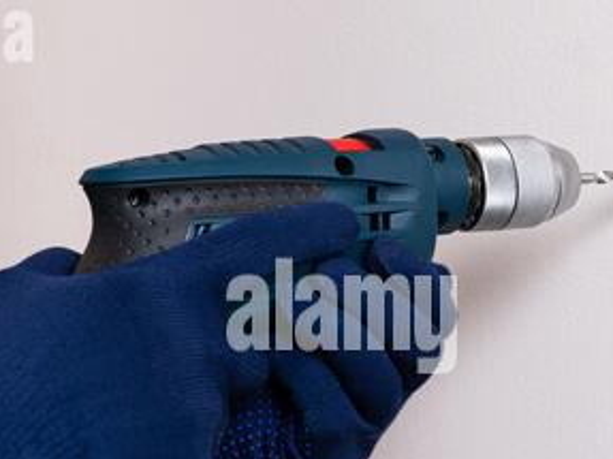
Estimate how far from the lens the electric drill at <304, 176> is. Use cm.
~84 centimetres.
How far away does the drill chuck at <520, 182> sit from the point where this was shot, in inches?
~34 inches.
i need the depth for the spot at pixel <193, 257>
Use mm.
~799 millimetres.
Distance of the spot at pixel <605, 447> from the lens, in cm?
~92 centimetres.
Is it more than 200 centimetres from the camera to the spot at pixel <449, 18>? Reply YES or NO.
NO.
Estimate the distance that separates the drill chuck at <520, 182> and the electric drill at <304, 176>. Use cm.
~11 centimetres.
